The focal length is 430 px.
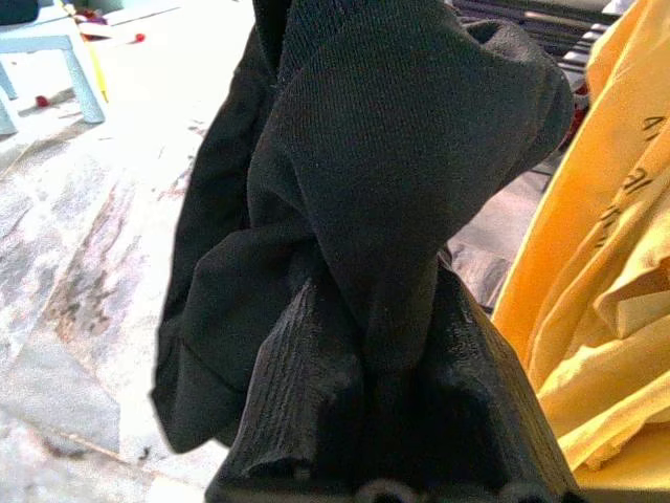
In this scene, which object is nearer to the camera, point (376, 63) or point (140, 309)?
point (376, 63)

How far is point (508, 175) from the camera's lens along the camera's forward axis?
2.74 inches

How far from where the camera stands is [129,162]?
1295 millimetres

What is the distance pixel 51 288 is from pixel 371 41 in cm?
112.1

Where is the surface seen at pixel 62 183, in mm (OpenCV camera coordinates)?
(-777, -179, 1202)

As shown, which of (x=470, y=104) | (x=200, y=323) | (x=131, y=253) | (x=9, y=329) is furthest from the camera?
(x=131, y=253)

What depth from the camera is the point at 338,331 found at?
6.4cm

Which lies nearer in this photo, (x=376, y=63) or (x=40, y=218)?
(x=376, y=63)

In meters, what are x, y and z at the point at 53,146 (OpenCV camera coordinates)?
(-0.878, -0.314, 1.318)

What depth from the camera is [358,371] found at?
0.063m

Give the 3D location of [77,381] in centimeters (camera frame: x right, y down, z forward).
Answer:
(-50.5, 26.5, 82.8)

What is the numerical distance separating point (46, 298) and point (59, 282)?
4.5cm

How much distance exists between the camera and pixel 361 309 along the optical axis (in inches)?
2.62

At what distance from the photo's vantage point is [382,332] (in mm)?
65

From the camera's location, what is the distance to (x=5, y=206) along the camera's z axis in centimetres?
112.3

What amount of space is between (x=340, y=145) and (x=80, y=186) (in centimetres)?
136.3

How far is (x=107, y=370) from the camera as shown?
84.8cm

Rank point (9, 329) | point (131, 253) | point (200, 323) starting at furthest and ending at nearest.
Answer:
1. point (131, 253)
2. point (9, 329)
3. point (200, 323)

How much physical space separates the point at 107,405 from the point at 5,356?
0.246m

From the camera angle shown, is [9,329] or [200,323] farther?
[9,329]

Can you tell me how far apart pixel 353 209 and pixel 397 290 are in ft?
0.046

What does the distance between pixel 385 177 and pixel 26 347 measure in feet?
3.446

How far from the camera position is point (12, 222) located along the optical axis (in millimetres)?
1088
